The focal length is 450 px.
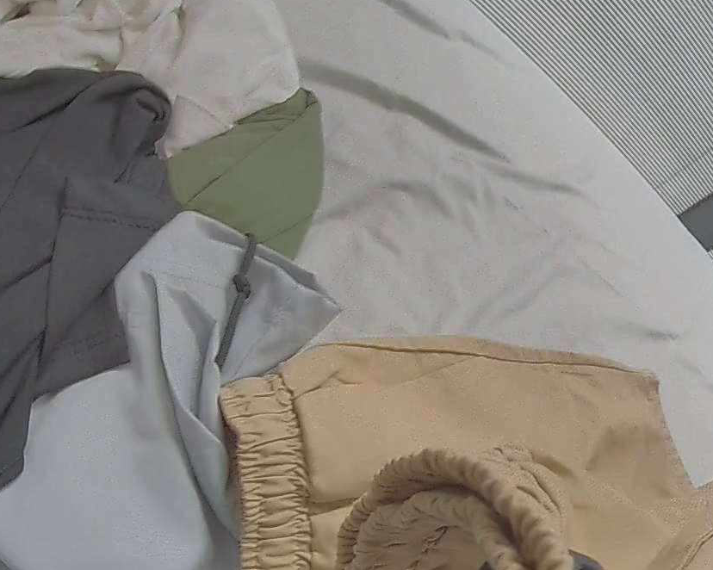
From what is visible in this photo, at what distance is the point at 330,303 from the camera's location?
0.23m

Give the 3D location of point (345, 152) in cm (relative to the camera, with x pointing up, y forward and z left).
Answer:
(10.5, 36.5, 1.2)

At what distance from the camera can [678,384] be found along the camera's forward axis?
1.560 ft

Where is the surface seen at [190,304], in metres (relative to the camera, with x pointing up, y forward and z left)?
(-0.008, 0.203, 0.073)

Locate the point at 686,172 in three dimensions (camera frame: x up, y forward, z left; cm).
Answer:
(38.0, 109.6, -97.5)

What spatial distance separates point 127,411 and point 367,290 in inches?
6.74

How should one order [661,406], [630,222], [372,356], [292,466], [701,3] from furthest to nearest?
[701,3] → [630,222] → [661,406] → [372,356] → [292,466]

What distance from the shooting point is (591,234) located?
0.55 meters

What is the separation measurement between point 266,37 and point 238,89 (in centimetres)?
5.8

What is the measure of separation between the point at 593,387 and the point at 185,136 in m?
0.37

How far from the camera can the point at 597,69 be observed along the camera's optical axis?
1.00 metres

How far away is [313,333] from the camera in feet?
0.76

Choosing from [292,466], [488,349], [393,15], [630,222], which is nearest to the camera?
[292,466]

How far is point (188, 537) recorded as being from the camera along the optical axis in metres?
0.16

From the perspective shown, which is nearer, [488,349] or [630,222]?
[488,349]

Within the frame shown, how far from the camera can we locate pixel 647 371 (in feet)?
1.42

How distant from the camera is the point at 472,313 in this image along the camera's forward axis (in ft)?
1.13

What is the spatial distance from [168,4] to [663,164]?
4.405ft

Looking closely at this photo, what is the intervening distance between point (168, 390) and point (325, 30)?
398 mm

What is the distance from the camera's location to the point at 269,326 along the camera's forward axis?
219mm

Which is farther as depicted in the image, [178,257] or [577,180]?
[577,180]

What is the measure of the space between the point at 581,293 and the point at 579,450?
0.21 m

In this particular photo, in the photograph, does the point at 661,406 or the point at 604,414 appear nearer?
the point at 604,414
